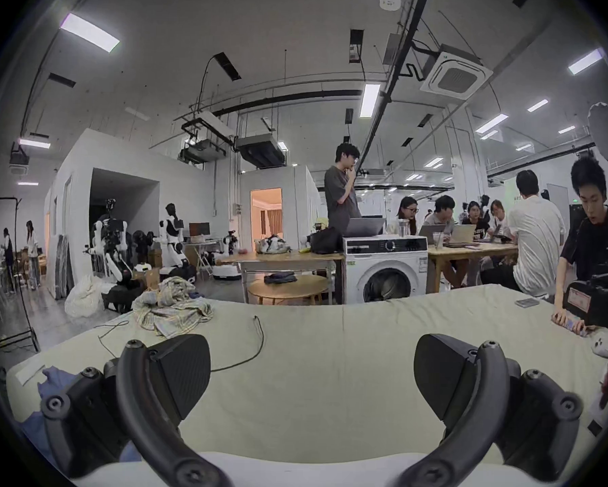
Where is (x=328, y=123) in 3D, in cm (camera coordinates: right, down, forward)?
(91.3, -464.5, 654.2)

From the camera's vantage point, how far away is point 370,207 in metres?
7.610

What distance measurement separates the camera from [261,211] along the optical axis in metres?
6.701

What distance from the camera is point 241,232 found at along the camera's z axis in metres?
6.376

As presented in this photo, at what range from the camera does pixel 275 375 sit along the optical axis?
39.4cm

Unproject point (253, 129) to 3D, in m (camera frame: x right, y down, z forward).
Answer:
(-1.860, -4.127, 6.073)

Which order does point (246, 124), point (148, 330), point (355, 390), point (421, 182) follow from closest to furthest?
point (355, 390) < point (148, 330) < point (246, 124) < point (421, 182)

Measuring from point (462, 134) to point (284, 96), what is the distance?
19.187 feet

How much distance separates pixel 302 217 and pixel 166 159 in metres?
4.411

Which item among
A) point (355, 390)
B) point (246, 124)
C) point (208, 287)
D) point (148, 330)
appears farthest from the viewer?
point (246, 124)

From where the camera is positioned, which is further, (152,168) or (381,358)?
(152,168)

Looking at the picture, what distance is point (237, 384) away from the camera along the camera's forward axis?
1.157 ft

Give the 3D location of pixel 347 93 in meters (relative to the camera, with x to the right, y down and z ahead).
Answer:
(0.838, -2.995, 3.029)

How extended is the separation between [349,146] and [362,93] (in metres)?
2.177

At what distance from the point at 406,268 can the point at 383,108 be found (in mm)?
4036

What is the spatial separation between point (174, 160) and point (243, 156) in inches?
79.34

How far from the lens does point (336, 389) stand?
33.7 centimetres

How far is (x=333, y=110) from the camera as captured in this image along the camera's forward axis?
5.646 meters

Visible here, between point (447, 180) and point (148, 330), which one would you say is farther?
point (447, 180)

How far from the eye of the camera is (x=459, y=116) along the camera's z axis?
4198 mm

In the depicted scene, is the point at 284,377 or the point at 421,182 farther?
the point at 421,182

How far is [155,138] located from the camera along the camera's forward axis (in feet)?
14.598

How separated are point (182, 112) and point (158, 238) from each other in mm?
4491
